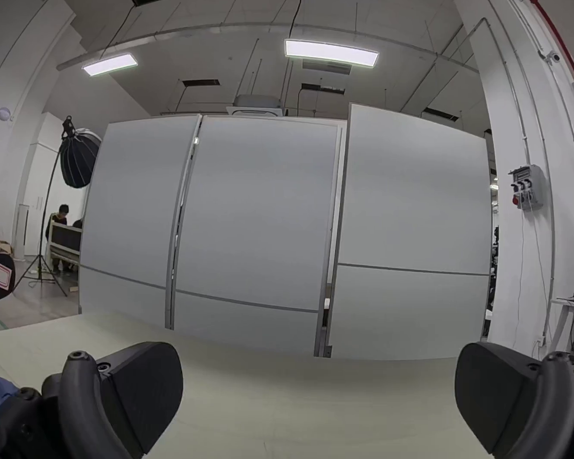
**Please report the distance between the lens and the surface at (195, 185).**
154.9 centimetres

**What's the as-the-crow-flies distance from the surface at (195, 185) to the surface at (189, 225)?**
26.8 centimetres

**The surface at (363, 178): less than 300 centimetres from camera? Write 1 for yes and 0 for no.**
1

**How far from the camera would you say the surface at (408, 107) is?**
593.9 centimetres

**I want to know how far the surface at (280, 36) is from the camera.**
436.4 centimetres

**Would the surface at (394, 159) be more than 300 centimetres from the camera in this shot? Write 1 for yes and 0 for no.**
0

